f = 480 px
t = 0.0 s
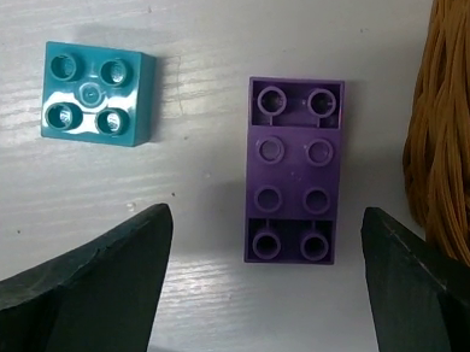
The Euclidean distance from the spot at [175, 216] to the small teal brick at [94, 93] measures 2.1 inches.
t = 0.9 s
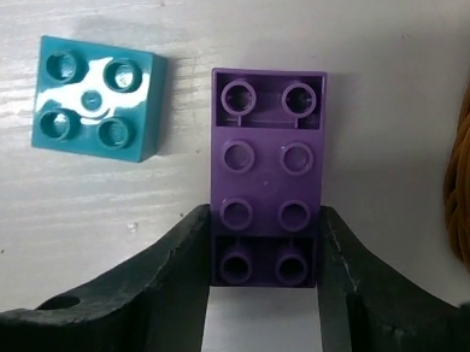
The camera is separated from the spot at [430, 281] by 6.2 inches.
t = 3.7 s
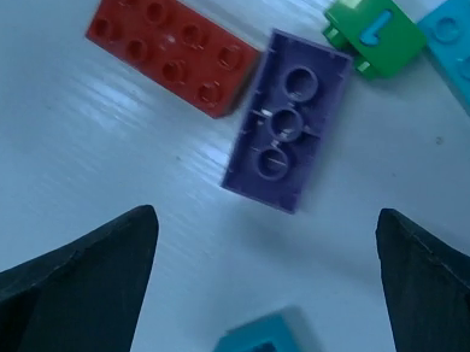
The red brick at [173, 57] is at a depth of 7.2 inches.
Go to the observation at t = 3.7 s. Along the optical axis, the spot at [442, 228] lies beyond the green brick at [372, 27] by 1.5 inches.
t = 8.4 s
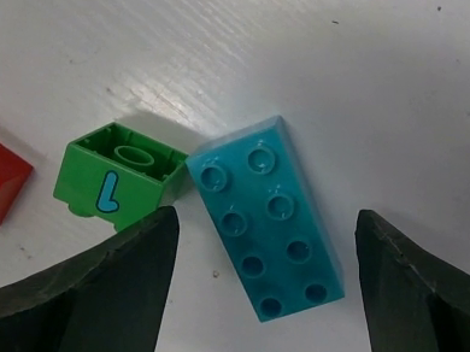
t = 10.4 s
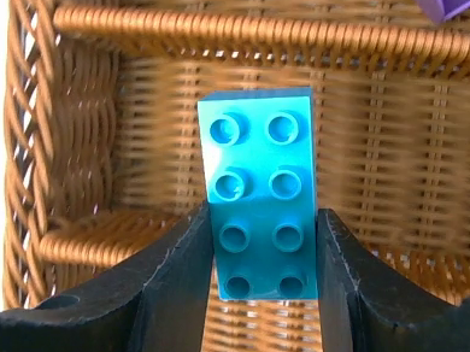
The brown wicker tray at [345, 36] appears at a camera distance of 6.0 inches.
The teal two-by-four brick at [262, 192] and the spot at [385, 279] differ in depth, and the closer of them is the spot at [385, 279].
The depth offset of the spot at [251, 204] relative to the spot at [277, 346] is -3.5 inches.
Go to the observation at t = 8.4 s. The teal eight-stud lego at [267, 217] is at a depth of 5.9 inches.
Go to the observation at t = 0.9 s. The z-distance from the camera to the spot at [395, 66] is 5.7 inches.
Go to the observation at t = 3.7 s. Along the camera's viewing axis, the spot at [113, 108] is 8.3 inches out.
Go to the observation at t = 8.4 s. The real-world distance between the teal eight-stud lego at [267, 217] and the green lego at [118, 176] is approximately 1.9 inches.
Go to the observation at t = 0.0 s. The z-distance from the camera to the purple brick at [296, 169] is 6.2 inches.
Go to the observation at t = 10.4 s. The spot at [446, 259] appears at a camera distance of 7.8 inches.
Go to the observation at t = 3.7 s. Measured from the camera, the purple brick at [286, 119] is 6.8 inches away.
